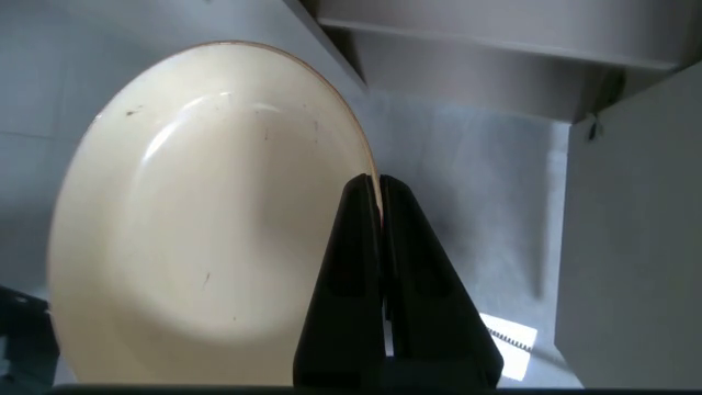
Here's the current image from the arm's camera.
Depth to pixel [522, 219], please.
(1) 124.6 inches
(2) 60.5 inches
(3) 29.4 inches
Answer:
3
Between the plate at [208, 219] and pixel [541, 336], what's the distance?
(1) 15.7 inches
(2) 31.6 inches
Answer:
2
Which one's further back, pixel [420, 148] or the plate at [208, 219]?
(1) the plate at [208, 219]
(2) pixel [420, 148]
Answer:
2
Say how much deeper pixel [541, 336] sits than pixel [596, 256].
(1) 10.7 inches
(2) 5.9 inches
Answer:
1
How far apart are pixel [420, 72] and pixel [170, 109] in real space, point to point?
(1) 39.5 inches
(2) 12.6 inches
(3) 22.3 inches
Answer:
3
